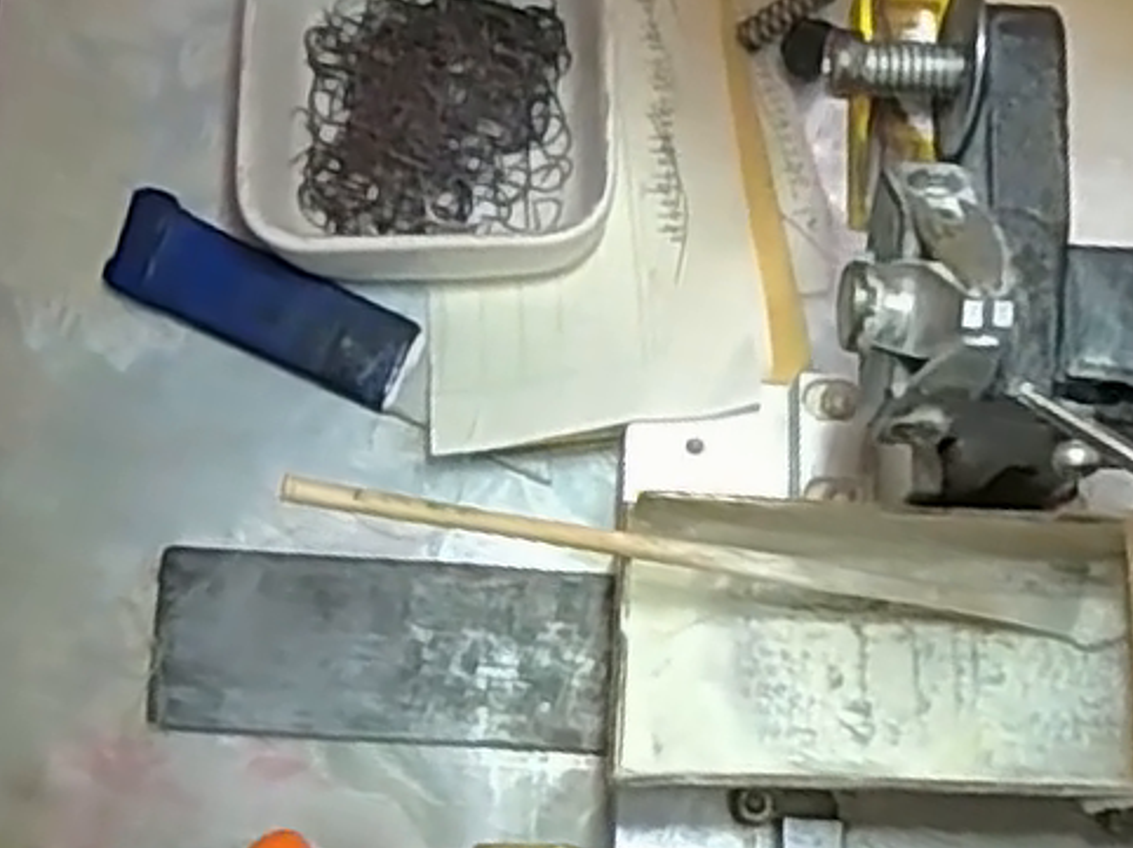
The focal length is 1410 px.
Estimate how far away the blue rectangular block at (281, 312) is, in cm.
31.9
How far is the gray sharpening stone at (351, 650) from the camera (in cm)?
30.1
